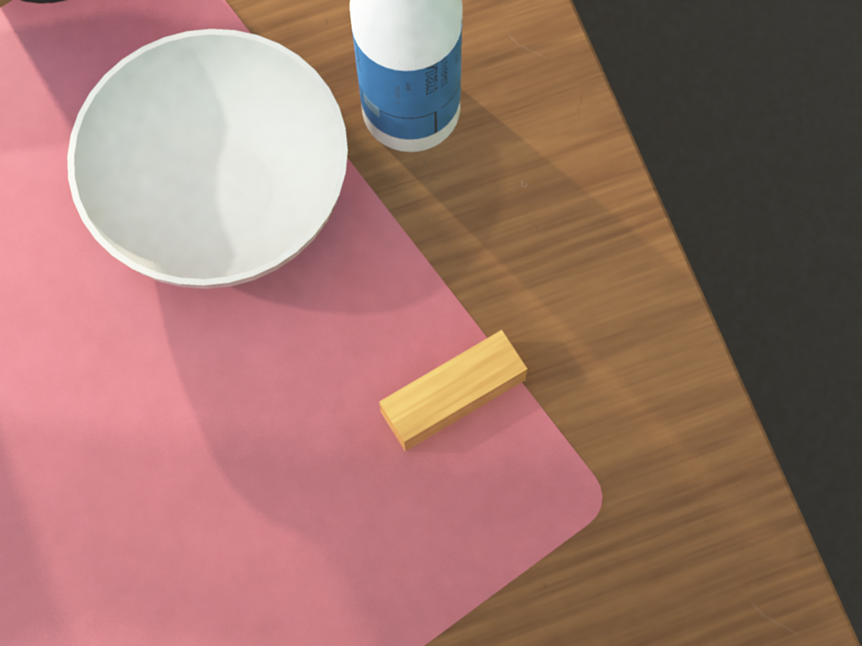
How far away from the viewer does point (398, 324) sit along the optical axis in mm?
740

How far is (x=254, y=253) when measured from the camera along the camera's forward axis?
744 millimetres

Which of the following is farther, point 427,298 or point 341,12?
point 341,12

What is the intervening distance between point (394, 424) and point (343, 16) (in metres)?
0.234

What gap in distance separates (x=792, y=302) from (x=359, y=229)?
0.819 metres

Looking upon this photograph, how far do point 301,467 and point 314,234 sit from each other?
0.114m

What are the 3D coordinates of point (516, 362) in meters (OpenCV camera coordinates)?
(0.041, 0.019, 0.713)

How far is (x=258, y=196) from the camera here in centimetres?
75.8

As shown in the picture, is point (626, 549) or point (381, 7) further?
point (626, 549)

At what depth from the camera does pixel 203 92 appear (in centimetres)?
76.1

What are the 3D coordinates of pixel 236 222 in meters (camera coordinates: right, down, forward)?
(-0.099, -0.051, 0.754)

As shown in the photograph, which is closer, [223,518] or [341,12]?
[223,518]

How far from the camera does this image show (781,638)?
691 millimetres

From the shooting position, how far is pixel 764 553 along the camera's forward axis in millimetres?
704

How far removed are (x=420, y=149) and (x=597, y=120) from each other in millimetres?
94

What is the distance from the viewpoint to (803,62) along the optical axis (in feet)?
5.103

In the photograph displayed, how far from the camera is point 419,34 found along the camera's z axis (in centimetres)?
66.4
